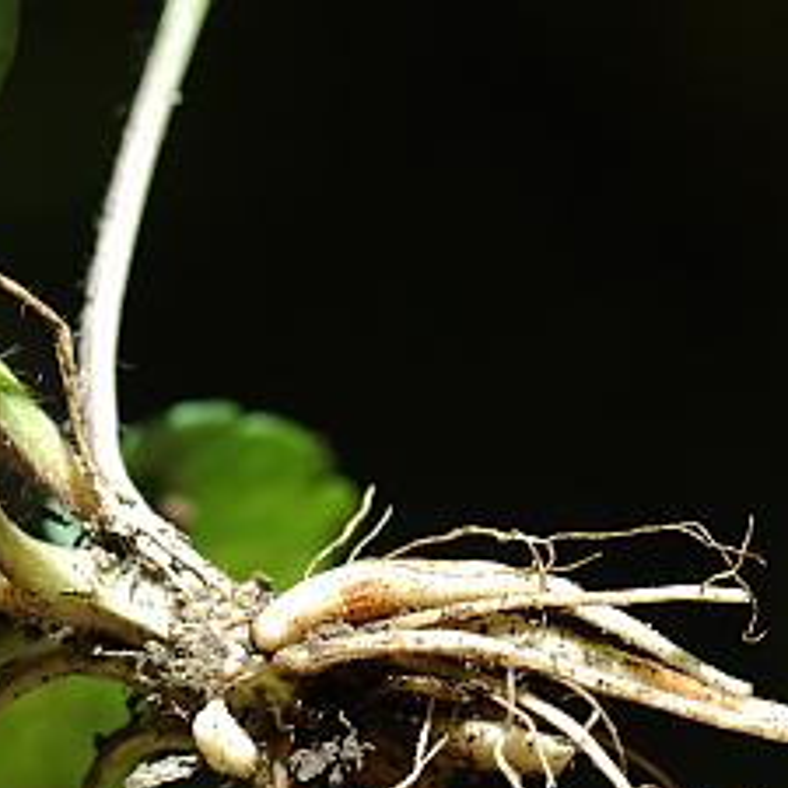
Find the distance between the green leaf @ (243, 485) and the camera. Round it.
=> Approximately 9 in.
